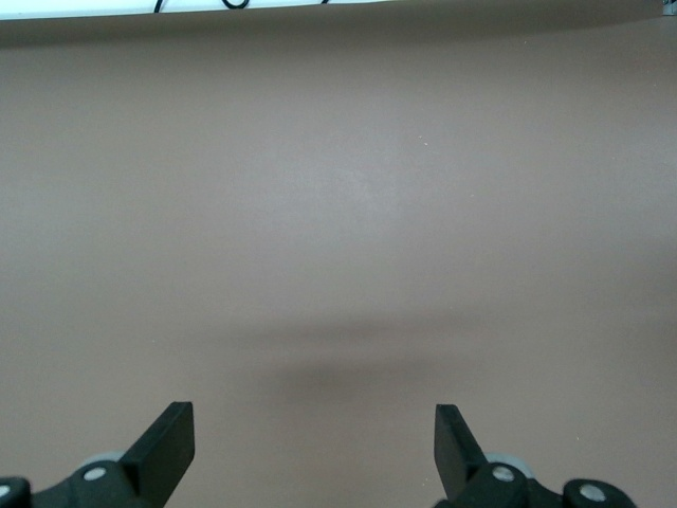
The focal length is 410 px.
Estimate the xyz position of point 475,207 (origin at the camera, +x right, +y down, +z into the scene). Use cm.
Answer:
(18.4, -7.1, 56.2)

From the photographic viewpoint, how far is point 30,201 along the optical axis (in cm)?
57.0

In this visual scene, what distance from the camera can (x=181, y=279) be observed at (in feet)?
1.87

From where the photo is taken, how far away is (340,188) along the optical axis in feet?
1.85

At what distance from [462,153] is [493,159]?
4.3 centimetres

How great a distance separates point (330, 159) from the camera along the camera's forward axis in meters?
0.56

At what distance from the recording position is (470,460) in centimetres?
10.3

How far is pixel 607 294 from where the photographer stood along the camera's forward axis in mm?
565

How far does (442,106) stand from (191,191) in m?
0.36

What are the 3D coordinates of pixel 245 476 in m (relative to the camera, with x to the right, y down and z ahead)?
(-0.136, 0.310, 0.583)

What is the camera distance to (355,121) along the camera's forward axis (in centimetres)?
56.1

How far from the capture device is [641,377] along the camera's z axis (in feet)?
1.86

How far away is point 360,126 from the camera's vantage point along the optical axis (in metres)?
0.56

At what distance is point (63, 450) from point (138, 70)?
1.796ft

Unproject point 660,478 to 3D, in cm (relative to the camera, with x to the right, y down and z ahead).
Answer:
(44.6, 30.7, 57.4)

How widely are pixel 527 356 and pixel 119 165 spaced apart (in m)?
0.63

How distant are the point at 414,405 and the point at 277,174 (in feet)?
1.23

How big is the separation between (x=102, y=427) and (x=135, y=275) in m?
0.22
